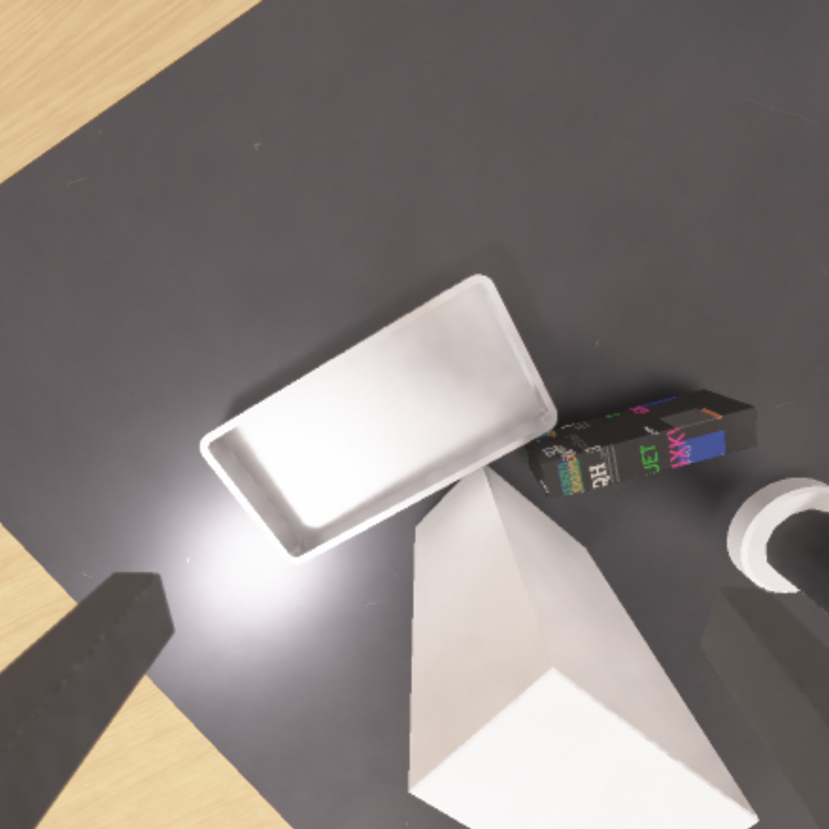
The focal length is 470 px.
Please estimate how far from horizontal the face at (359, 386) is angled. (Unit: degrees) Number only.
0
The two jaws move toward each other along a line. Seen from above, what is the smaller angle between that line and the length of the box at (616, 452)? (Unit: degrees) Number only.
16
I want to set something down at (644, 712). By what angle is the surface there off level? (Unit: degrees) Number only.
90
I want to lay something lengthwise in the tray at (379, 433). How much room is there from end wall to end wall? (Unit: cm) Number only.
20
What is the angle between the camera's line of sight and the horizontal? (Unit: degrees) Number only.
76
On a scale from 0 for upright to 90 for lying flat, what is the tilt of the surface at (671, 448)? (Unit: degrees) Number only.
90
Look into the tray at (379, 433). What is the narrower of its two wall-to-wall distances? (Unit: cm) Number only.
10
